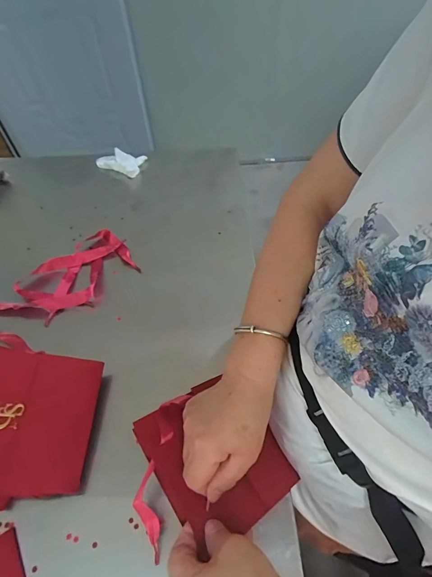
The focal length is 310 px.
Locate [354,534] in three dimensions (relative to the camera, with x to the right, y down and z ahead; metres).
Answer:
(0.131, 0.233, 0.296)

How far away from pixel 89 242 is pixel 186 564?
1.609ft

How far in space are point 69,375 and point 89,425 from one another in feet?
0.209

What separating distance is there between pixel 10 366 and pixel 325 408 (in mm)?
339

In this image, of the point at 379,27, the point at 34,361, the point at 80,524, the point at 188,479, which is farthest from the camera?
the point at 379,27

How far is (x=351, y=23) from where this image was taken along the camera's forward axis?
0.501 meters

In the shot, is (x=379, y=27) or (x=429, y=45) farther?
(x=379, y=27)

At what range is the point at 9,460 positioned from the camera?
32.2cm

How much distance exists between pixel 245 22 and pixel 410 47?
0.470 metres

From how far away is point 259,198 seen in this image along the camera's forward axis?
62.3 centimetres

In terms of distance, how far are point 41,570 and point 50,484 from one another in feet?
0.228

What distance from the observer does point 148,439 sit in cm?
31.8

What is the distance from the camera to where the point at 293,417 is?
0.305 metres

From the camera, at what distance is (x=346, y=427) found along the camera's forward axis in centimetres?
24.4

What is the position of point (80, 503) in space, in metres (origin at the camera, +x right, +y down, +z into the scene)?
(-0.142, 0.225, 0.328)

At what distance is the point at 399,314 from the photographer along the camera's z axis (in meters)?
0.196

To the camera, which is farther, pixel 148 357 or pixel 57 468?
pixel 148 357

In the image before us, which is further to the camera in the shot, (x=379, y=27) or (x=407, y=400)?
(x=379, y=27)

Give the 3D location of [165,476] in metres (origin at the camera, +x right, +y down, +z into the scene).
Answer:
(-0.049, 0.181, 0.300)

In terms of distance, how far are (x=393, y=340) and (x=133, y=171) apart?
0.633 metres

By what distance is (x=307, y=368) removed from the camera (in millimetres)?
279

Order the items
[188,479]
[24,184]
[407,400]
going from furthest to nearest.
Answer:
[24,184] → [188,479] → [407,400]

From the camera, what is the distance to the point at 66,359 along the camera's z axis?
382 millimetres
